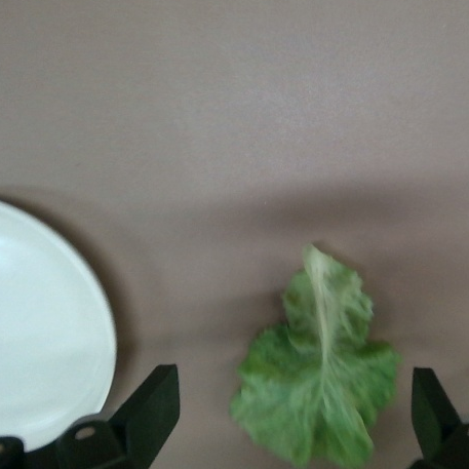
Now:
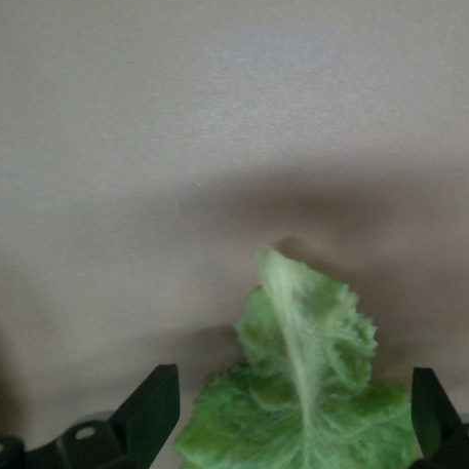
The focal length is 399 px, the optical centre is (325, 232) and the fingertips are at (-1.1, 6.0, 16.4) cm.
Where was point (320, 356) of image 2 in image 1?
[337, 317]
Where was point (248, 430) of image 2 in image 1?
[284, 365]
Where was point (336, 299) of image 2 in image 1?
[349, 280]
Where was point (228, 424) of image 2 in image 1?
[271, 360]
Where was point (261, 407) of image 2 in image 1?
[294, 350]
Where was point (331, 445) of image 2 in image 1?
[339, 379]
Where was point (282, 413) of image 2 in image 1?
[308, 354]
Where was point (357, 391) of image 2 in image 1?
[358, 344]
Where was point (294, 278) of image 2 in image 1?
[324, 265]
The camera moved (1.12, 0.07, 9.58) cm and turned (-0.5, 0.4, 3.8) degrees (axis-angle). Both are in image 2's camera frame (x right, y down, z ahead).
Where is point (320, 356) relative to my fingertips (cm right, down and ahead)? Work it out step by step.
Match in image 1: (337, 317)
Lens distortion: small
Corrected for the turn = (337, 317) rotated by (0.5, -0.4, -3.8) degrees = (340, 312)
Shift in y = 312 − 356 = -44 px
Pixels from centre = 312 − 232 = 80 px
Depth = (focal length × move down − pixels from centre × move ahead) / shift = (399 × 0.07 − 80 × 9.58) / (-44) = (27.93 − 766.4) / (-44) = -738.47 / (-44) = 16.8 cm
Right of the camera = (x − centre x) × depth / focal length = (320 − 325) × 16.8 / 399 = -0.2 cm
Down from the camera = (y − centre y) × depth / focal length = (356 − 232) × 16.8 / 399 = 5.2 cm
From the fingertips = (right, down, depth) − fingertips = (-0.2, 5.2, 16.8) − (-1.1, 6.0, 16.4) = (0.9, -0.8, 0.4) cm
Would the fingertips close on that exact spot? yes
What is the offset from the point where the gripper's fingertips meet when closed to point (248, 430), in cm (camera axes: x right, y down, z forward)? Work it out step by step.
Match in image 1: (284, 365)
Lens distortion: small
Corrected for the turn = (284, 365) rotated by (0.5, -0.4, -3.8) degrees = (290, 364)
Shift in y = 364 − 430 = -66 px
Pixels from centre = 364 − 232 = 132 px
Depth = (focal length × move down − pixels from centre × move ahead) / shift = (399 × 0.07 − 132 × 9.58) / (-66) = (27.93 − 1264.56) / (-66) = -1236.63 / (-66) = 18.7 cm
Right of the camera = (x − centre x) × depth / focal length = (248 − 325) × 18.7 / 399 = -3.6 cm
Down from the camera = (y − centre y) × depth / focal length = (430 − 232) × 18.7 / 399 = 9.3 cm
From the fingertips = (right, down, depth) − fingertips = (-3.6, 9.3, 18.7) − (-1.1, 6.0, 16.4) = (-2.5, 3.3, 2.3) cm
Would the fingertips close on that exact spot? no
